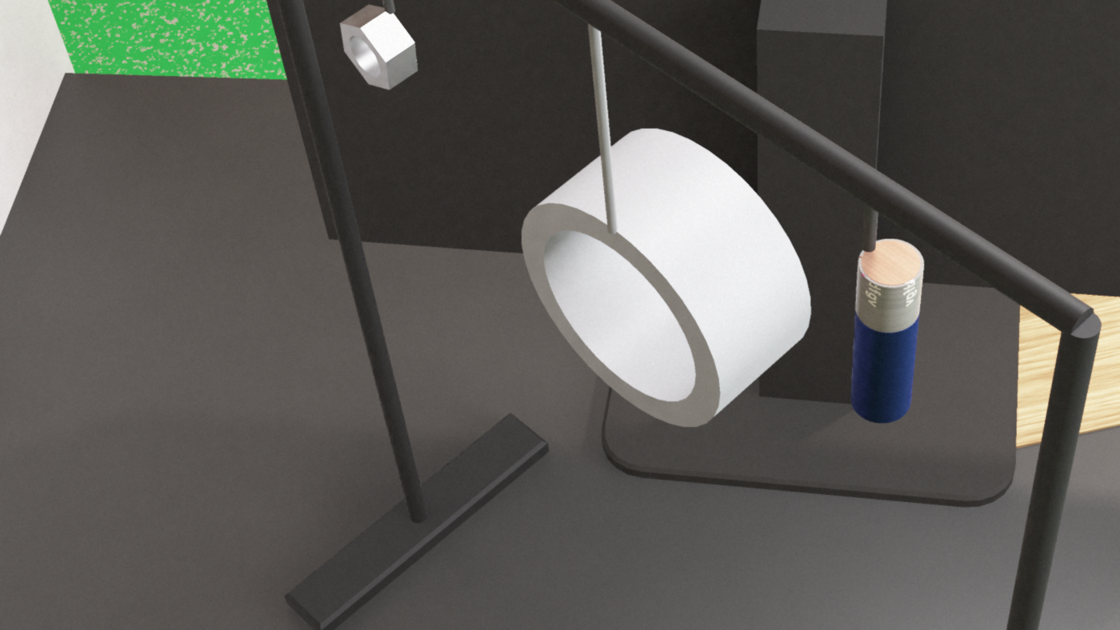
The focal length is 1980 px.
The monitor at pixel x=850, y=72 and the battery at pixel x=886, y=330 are 0.334 meters apart.
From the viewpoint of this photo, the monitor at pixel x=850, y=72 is 0.878 meters away.
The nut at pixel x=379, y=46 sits 0.698 meters from the camera.
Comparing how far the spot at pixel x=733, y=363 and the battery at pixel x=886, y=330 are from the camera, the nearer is the battery at pixel x=886, y=330.
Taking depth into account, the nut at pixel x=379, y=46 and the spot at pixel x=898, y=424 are 0.460 meters apart.
